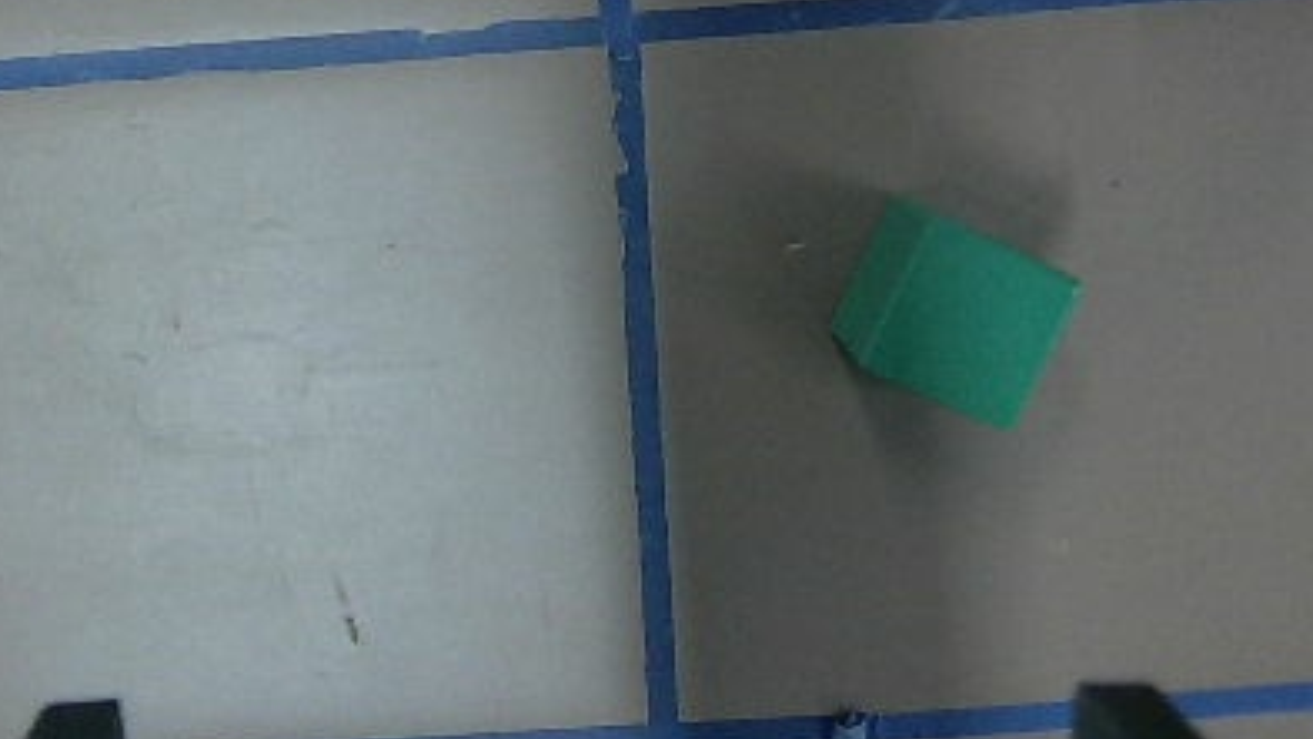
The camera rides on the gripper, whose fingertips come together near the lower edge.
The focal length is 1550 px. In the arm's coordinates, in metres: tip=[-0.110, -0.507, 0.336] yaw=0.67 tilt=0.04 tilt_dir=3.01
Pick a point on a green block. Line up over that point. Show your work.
Green block: at (950, 315)
Going straight down, the gripper lands at: (541, 254)
Gap right in the picture ≈ 0.117 m
Gap up in the picture ≈ -0.011 m
Picture right, in the arm's axes = (cos(yaw), sin(yaw)) = (cos(0.67), sin(0.67)) = (0.784, 0.621)
Picture up, in the arm's axes = (-sin(yaw), cos(yaw)) = (-0.621, 0.784)
Move = gap right × picture right + gap up × picture up = 0.117 × (0.784, 0.621) + (-0.011) × (-0.621, 0.784) = (0.099, 0.064) m
Goal = tip + move = (-0.110, -0.507) + (0.099, 0.064) = (-0.011, -0.443) m
Distance to move = √(0.099² + 0.064²) = 0.118 m
Lined up to begin with (within 0.02 m)? 0.118 ≥ 0.02, so no
